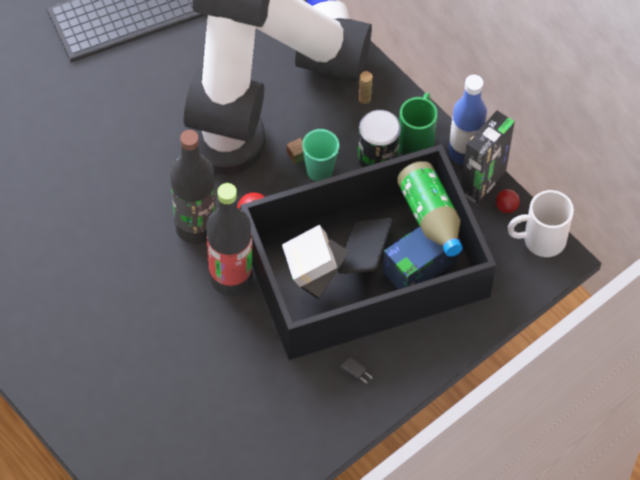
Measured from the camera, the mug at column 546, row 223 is 13 ft away.
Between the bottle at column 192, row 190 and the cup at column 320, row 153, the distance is 1 ft.
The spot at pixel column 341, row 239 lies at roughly 13 ft from the camera.
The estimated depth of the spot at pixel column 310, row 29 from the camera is 13 ft.
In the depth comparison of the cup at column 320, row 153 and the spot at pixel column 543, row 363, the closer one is the spot at pixel column 543, row 363.
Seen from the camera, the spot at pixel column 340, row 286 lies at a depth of 13 ft.
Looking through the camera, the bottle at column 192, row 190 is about 12 ft away.
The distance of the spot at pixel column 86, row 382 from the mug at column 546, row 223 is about 3 ft.
